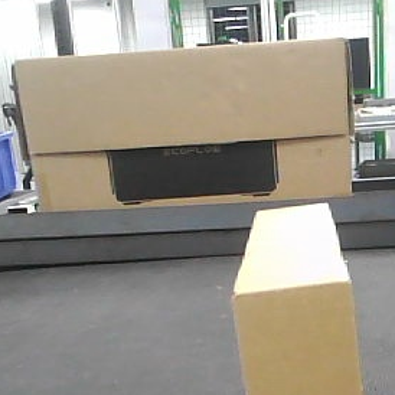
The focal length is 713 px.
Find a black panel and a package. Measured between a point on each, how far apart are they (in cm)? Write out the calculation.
Black panel: pixel (193, 170), depth ~ 104.7 cm
Package: pixel (300, 335), depth ~ 30.5 cm
Offset across the image ~ 24.1 cm
Depth offset = 104.7 - 30.5 = 74.2 cm
Distance = sqrt(offset across the image**2 + depth offset**2) = sqrt(24.1**2 + 74.2**2) = 78.0 cm
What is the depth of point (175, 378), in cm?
62.1
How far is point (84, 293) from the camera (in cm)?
92.6
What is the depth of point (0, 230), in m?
1.06
